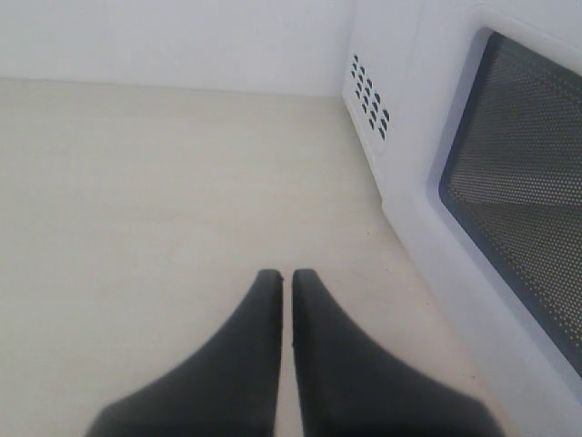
### Between the door at column 518, row 173 and the spot at column 165, row 317, which is nearer the lens? Answer in a sentence.
The door at column 518, row 173 is nearer the lens.

### Could you tell me how far apart the door at column 518, row 173 and the spot at column 165, row 317 really are? I need it in centimeters. Tell me briefly.
Straight line: 25.7 cm.

### Which one's nearer, the spot at column 421, row 22 or the spot at column 496, row 412? Answer in a sentence.
I'd say the spot at column 496, row 412.

### hey which is further back, the spot at column 35, row 77 or the spot at column 418, row 211
Answer in a sentence.
My answer is the spot at column 35, row 77.

### For my depth test, please say which of the spot at column 420, row 330 and the spot at column 114, row 395 is the farther object. Answer in a sentence.
I'd go with the spot at column 420, row 330.

### distance the spot at column 496, row 412 and the spot at column 35, row 77
I need it in centimeters. Tell me briefly.
Close to 68.0 cm.

### Tell me the distance between the spot at column 421, row 22 and the spot at column 418, row 211. I need it in centimeters. Tell me briefly.
Looks like 15.2 cm.

